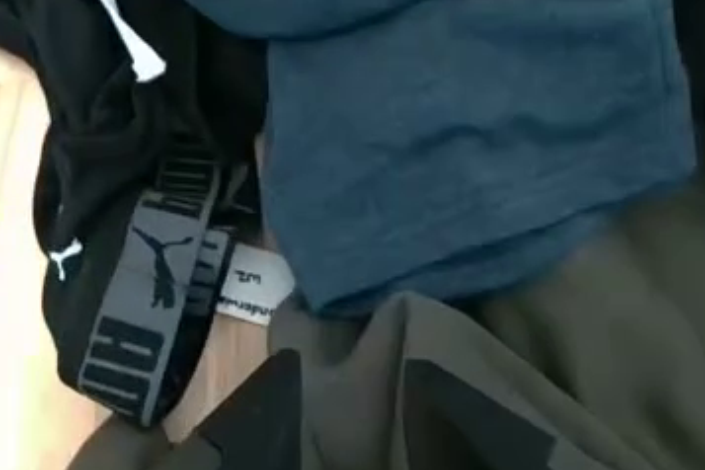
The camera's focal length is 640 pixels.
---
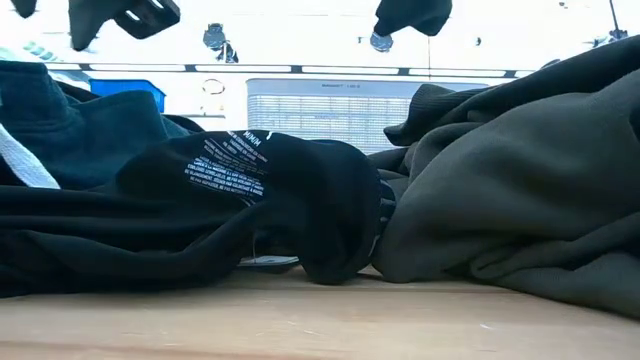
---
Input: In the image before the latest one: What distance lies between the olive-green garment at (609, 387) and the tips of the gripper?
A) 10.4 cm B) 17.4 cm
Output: B) 17.4 cm
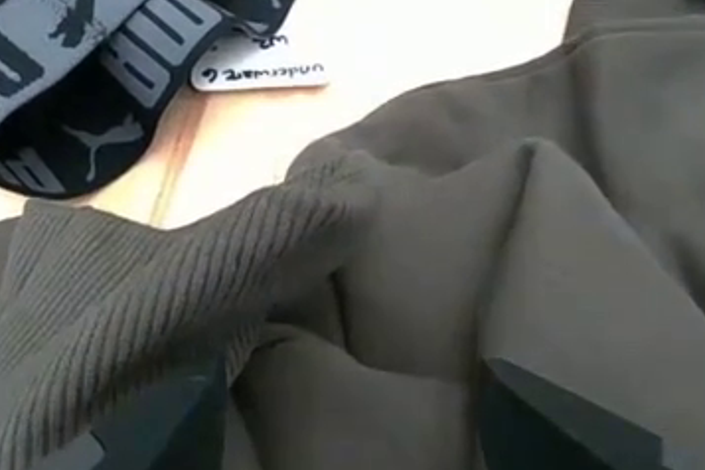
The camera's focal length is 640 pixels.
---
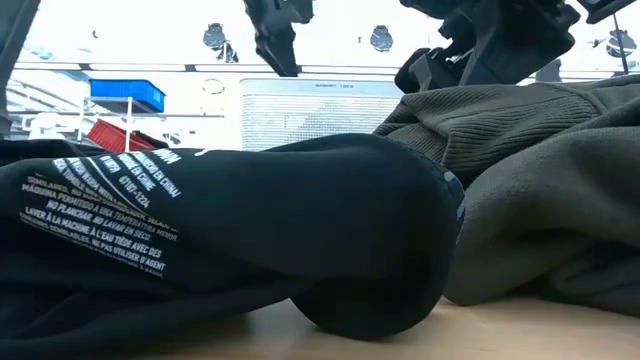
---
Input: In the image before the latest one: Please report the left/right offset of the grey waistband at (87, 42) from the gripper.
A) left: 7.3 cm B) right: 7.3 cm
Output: A) left: 7.3 cm
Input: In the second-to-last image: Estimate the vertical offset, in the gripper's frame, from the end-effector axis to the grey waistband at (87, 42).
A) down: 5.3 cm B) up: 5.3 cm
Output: B) up: 5.3 cm
